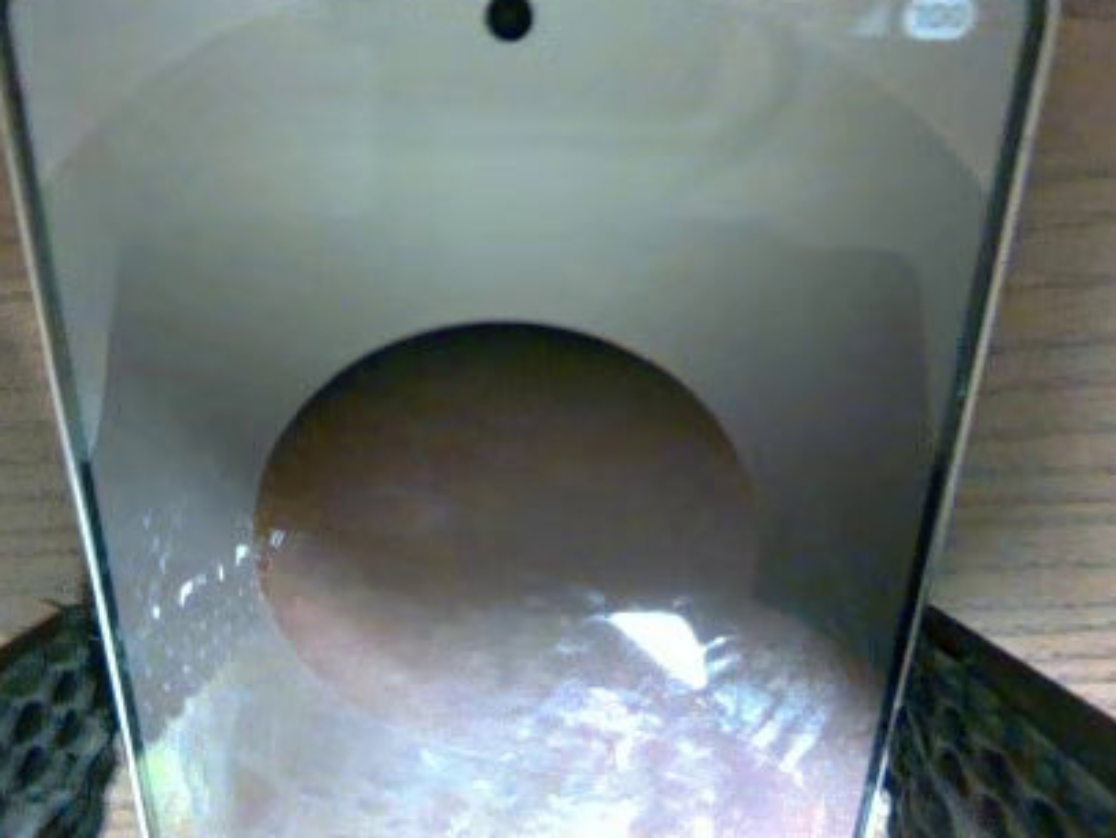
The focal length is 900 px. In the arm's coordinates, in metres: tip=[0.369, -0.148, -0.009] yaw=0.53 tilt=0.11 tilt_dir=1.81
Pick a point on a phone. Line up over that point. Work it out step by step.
Phone: at (501, 179)
Where the gripper would land: (471, 660)
Offset right in the image ~ 0.002 m
Offset up in the image ~ 0.052 m
Image right, in the arm's axes = (cos(yaw), sin(yaw)) = (cos(0.53), sin(0.53)) = (0.863, 0.506)
Image up, in the arm's axes = (-sin(yaw), cos(yaw)) = (-0.506, 0.863)
Move = offset right * image right + offset up * image up = 0.002 * (0.863, 0.506) + 0.052 * (-0.506, 0.863) = (-0.025, 0.046) m
Target = tip + move = (0.369, -0.148) + (-0.025, 0.046) = (0.344, -0.102) m
Distance to move = sqrt((-0.025)**2 + 0.046**2) = 0.052 m
Lined up before moving (within 0.02 m)? 0.052 >= 0.02, so no
